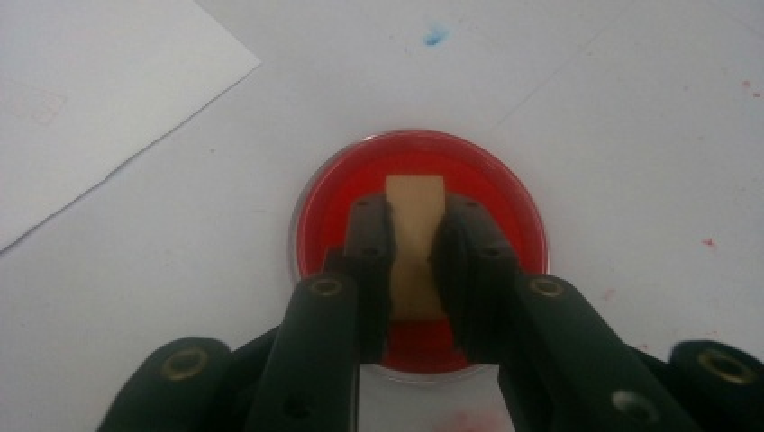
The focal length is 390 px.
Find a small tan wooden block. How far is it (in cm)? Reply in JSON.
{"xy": [415, 193], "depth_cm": 10.0}
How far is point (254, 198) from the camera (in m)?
0.133
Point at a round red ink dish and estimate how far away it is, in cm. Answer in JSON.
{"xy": [402, 152], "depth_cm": 12.9}
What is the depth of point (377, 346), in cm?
7.9
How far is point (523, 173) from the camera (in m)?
0.145
